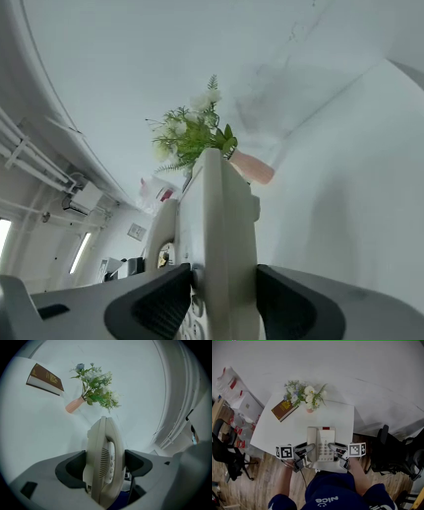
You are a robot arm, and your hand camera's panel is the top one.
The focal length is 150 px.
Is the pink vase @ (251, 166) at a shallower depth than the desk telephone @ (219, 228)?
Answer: no
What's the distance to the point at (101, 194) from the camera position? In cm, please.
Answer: roughly 324.0 centimetres
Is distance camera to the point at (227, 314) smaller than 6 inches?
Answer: yes
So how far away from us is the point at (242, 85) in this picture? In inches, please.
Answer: roughly 15.2 inches
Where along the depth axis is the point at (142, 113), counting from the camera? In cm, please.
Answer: roughly 64.5 centimetres
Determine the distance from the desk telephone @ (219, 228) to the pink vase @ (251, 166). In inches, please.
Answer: roughly 12.9 inches
